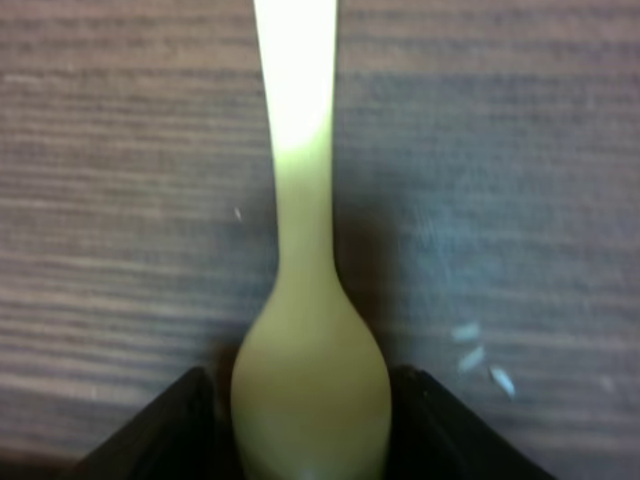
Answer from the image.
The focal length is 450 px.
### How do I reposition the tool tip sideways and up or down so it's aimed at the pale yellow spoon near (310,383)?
right: 0.001 meters and up: 0.008 meters

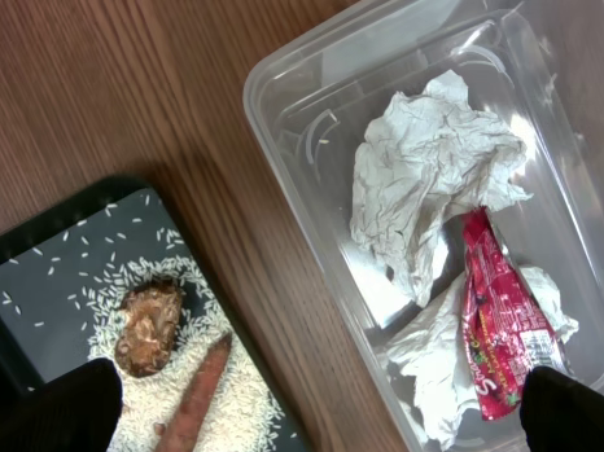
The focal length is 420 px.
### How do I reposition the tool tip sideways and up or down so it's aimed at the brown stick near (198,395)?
left: 0.085 meters and down: 0.155 meters

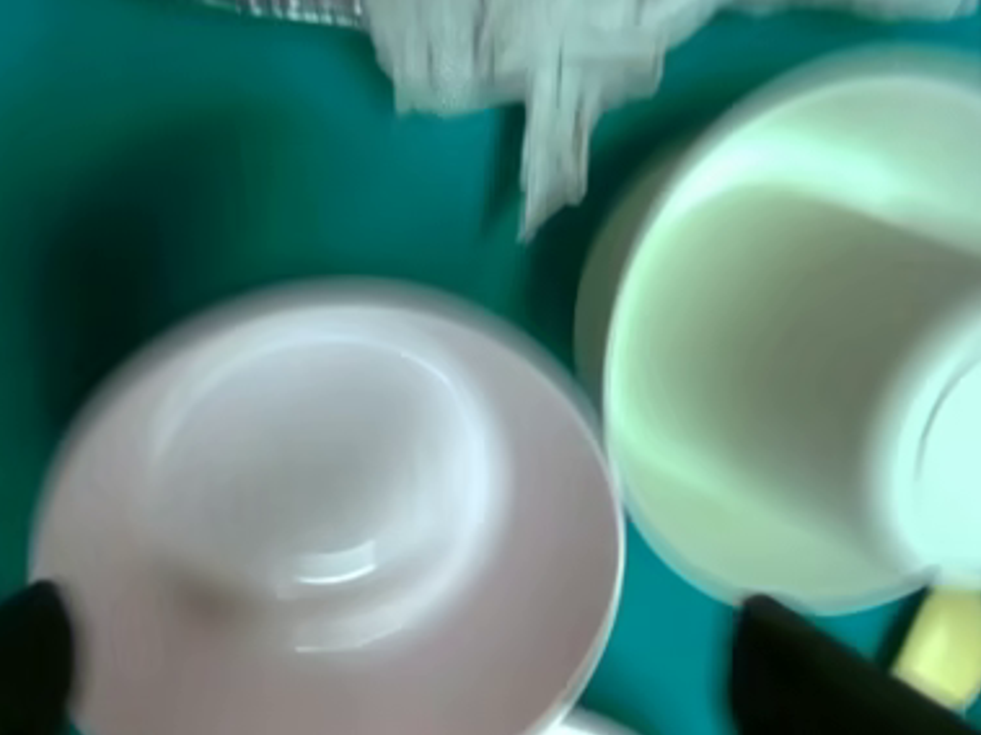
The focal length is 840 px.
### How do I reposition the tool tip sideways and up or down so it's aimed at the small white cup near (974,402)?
right: 0.094 meters and up: 0.002 meters

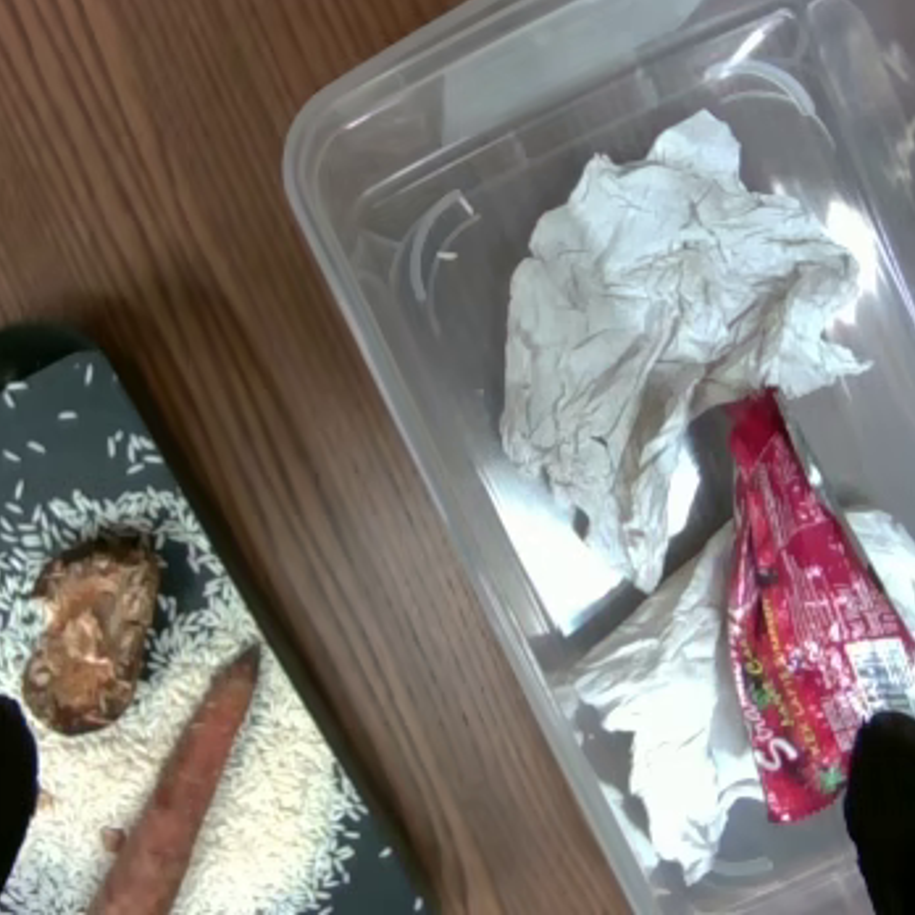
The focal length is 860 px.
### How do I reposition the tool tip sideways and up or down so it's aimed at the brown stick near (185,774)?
left: 0.088 meters and down: 0.156 meters

